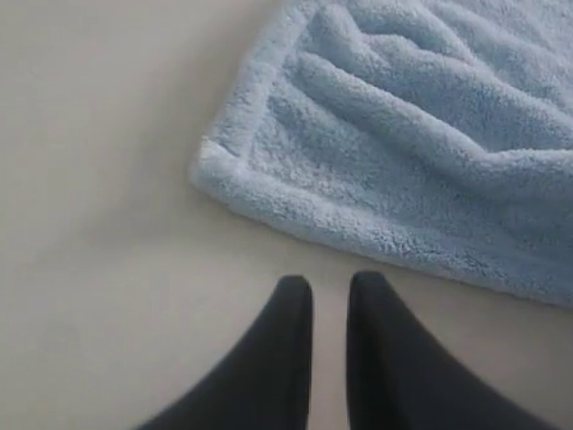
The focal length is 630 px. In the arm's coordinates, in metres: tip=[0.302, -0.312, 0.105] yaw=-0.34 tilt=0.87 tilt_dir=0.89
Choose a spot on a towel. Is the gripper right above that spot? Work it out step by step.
Towel: at (474, 146)
Where the gripper would land: (211, 409)
Gap right in the image ~ 0.110 m
Gap up in the image ~ 0.118 m
Image right, in the arm's axes = (cos(yaw), sin(yaw)) = (cos(-0.34), sin(-0.34)) = (0.943, -0.333)
Image up, in the arm's axes = (-sin(yaw), cos(yaw)) = (0.333, 0.943)
Move = gap right * image right + gap up * image up = 0.110 * (0.943, -0.333) + 0.118 * (0.333, 0.943) = (0.143, 0.075) m
Target = tip + move = (0.302, -0.312) + (0.143, 0.075) = (0.445, -0.237) m
Distance to move = sqrt(0.143**2 + 0.075**2) = 0.161 m
Lined up (within 0.02 m)? 0.161 >= 0.02, so no
